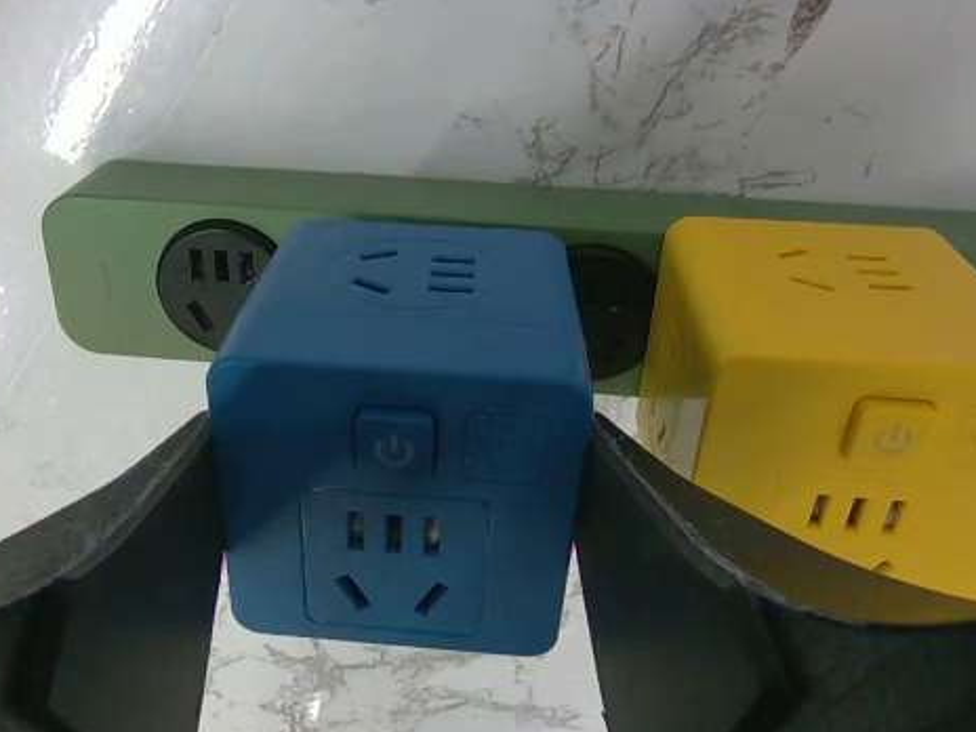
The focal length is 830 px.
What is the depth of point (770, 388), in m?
0.135
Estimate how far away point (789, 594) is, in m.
0.071
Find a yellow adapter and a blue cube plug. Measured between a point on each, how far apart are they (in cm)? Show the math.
Yellow adapter: at (846, 385), depth: about 13.3 cm
Blue cube plug: at (402, 385), depth: about 12.4 cm
Difference across the image: about 7.2 cm
Depth difference = 13.3 - 12.4 = 0.9 cm
Distance = sqrt(difference across the image^2 + depth difference^2) = sqrt(7.2^2 + 0.9^2) = 7.3 cm
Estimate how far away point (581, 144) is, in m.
0.210
